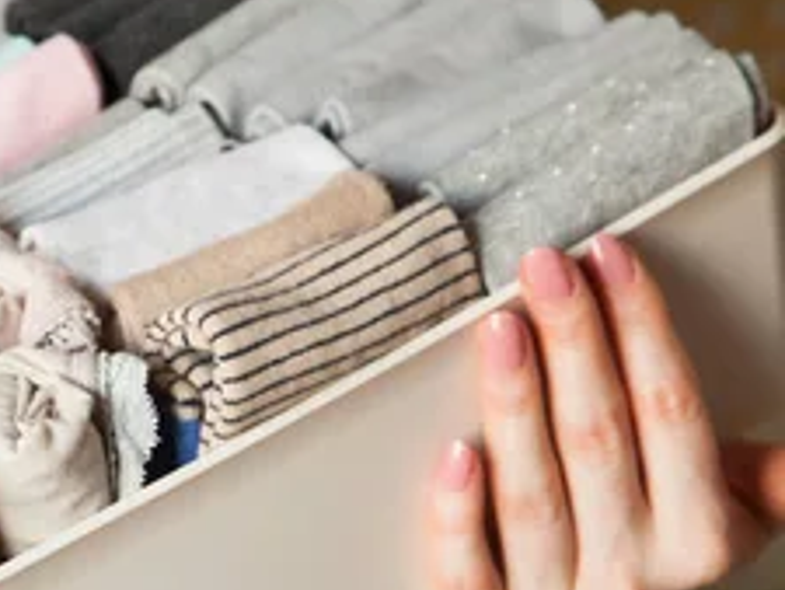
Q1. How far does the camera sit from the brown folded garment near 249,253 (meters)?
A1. Approx. 1.129 meters

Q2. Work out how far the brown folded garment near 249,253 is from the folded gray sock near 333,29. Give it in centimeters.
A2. Approx. 13.2 centimeters

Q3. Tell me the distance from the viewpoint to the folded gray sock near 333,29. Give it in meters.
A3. Approx. 1.225 meters

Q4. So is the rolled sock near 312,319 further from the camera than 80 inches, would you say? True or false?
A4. False

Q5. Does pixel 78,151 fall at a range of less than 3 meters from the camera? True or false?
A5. True

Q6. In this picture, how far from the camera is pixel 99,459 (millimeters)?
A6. Approx. 1075 millimeters

